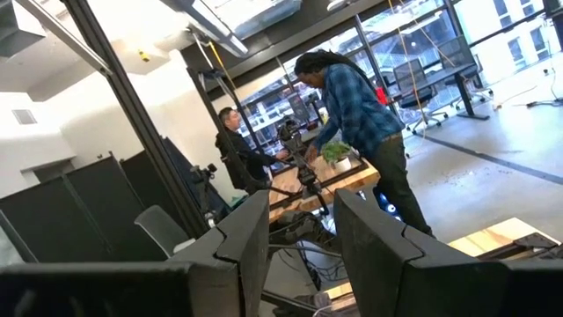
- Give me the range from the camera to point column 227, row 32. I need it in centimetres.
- It's 325.2cm away.
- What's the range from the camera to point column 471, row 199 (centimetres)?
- About 250.1cm.
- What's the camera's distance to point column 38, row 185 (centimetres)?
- 249.6cm from the camera.
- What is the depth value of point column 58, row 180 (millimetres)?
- Estimated at 2643mm.
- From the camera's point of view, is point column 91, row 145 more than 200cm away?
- yes
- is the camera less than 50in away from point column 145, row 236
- no
